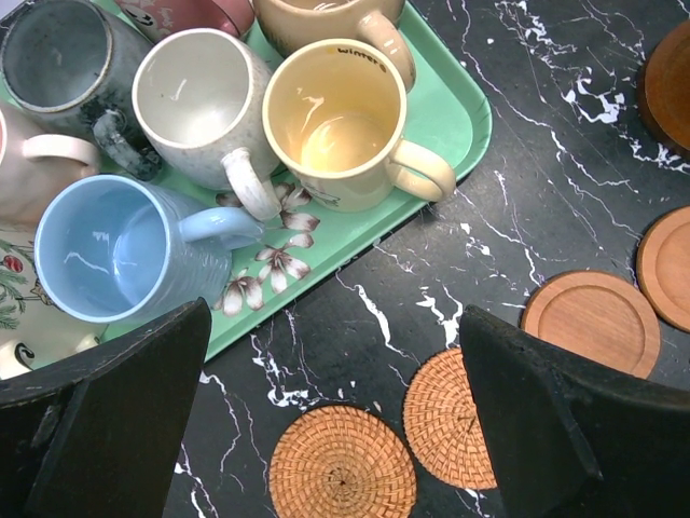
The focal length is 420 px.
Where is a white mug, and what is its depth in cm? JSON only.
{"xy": [199, 83], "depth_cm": 28.9}
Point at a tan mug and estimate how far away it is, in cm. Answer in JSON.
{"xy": [334, 113], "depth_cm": 31.0}
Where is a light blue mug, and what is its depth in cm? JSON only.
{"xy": [130, 248], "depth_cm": 33.4}
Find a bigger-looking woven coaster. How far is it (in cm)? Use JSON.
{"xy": [341, 464], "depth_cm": 30.6}
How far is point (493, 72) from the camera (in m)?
0.32
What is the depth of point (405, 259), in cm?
31.8
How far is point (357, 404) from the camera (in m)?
0.31
